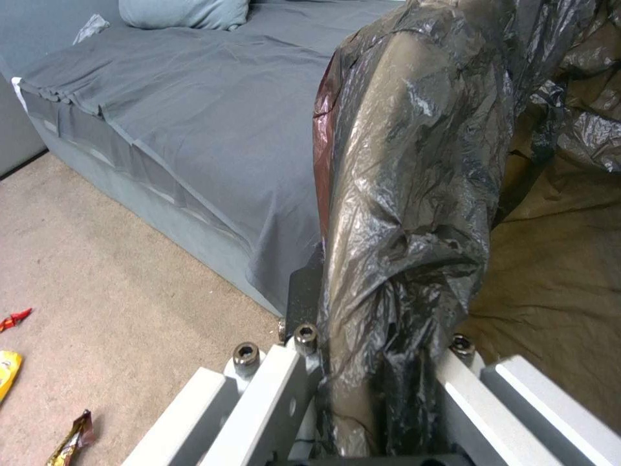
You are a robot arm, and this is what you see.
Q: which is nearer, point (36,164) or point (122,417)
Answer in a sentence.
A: Comparing point (36,164) with point (122,417), the nearer to the camera is point (122,417).
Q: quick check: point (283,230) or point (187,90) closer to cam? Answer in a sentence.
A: From the camera's viewpoint, the closer of point (283,230) and point (187,90) is point (283,230).
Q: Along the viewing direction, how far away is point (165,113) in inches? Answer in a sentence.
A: The distance between the camera and point (165,113) comes out to 25.9 inches.
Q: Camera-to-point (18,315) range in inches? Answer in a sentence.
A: The estimated depth of point (18,315) from the camera is 30.7 inches.
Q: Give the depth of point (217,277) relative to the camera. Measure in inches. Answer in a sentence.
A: Looking through the camera, point (217,277) is about 30.8 inches away.
